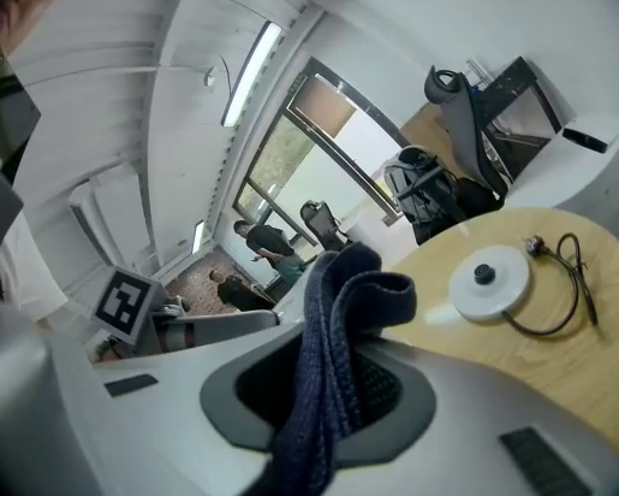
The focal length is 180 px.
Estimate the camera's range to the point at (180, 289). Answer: 140.1 inches from the camera.
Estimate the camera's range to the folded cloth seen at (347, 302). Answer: 3.5 inches from the camera.
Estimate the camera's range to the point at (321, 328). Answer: 3.3 inches from the camera.
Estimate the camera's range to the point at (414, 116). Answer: 58.8 inches from the camera.
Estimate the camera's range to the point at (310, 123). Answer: 94.2 inches from the camera.
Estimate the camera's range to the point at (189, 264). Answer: 155.7 inches from the camera.
